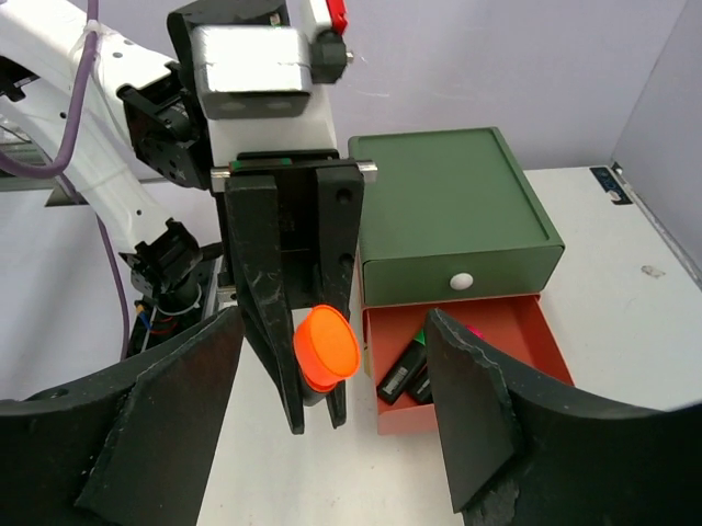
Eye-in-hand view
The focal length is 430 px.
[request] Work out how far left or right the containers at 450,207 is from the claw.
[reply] The arm's lateral step to align the jaws with the containers at 450,207 is 10.3 cm to the right.
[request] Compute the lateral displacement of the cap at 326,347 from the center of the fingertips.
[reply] To line the gripper up with the cap at 326,347, it needs to move 0.2 cm to the left.
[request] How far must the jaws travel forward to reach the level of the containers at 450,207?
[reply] The containers at 450,207 lies ahead of the gripper tips, along the gripper axis, by 23.7 cm.
